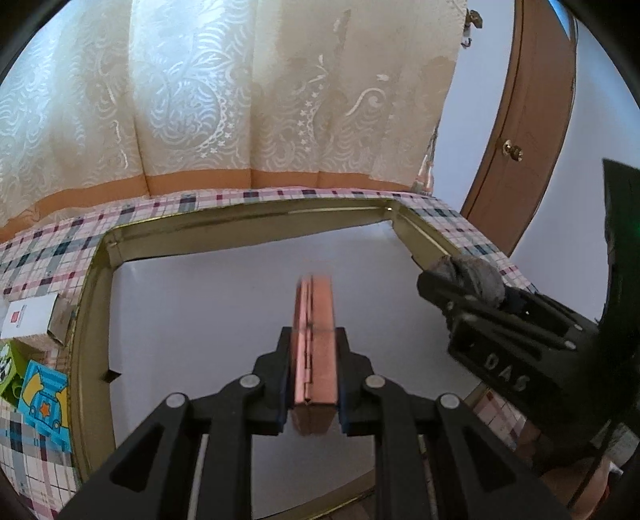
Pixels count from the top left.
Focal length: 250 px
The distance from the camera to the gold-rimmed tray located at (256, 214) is 209 millimetres.
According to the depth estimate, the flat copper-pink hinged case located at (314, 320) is 102 millimetres from the camera.
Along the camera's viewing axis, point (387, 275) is 225 millimetres out.
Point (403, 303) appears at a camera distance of 201 millimetres.
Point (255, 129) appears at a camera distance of 272 millimetres.
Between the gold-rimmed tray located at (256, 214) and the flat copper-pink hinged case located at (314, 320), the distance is 139 millimetres.
